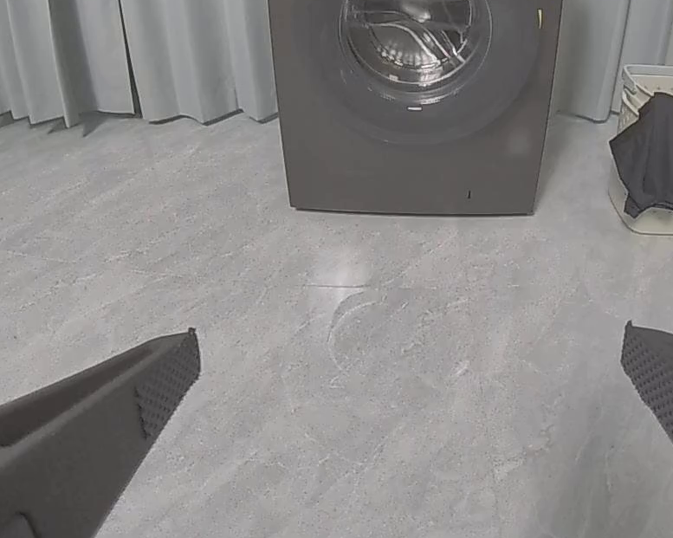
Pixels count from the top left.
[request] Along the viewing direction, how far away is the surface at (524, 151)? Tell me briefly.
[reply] 90.7 cm.
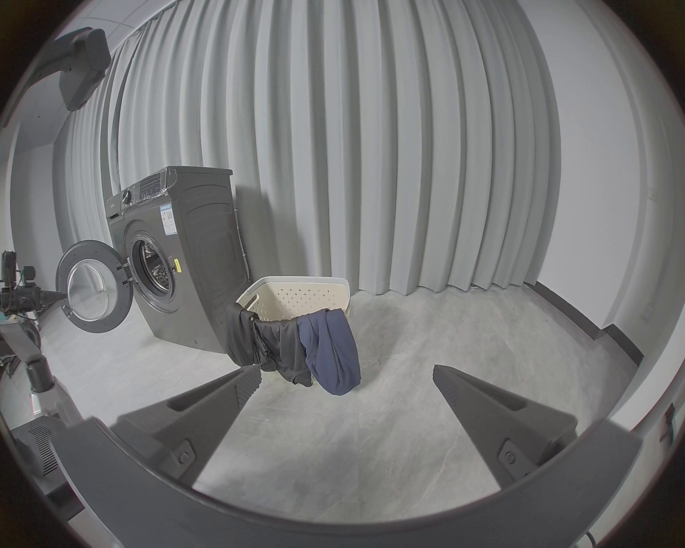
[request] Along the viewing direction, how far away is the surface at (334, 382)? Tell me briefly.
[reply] 51.1 cm.
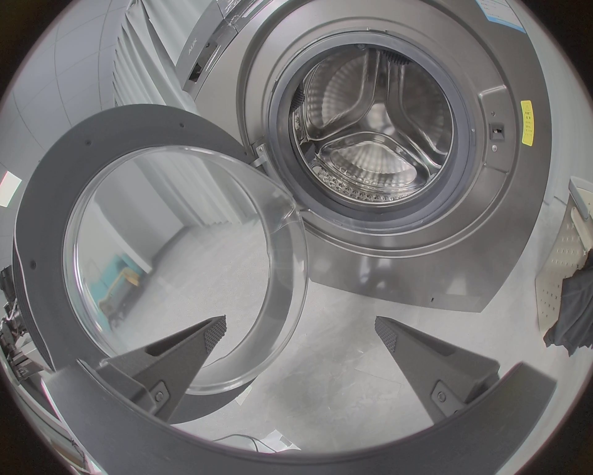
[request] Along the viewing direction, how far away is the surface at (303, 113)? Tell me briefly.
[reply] 45.9 cm.
